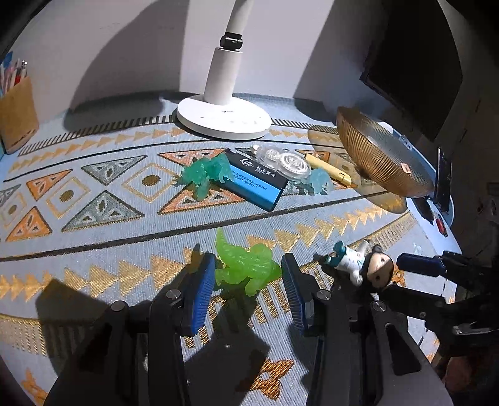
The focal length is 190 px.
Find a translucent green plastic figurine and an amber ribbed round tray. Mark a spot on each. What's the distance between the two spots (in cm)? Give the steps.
Translucent green plastic figurine: at (255, 264), depth: about 11.6 cm
Amber ribbed round tray: at (378, 152), depth: about 22.8 cm
Difference across the image: about 22.2 cm
Depth difference = 22.8 - 11.6 = 11.2 cm
Total distance = sqrt(difference across the image^2 + depth difference^2) = sqrt(22.2^2 + 11.2^2) = 24.9 cm
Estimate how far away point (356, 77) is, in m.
0.397
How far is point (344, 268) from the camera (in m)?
0.148
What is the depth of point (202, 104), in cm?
28.1
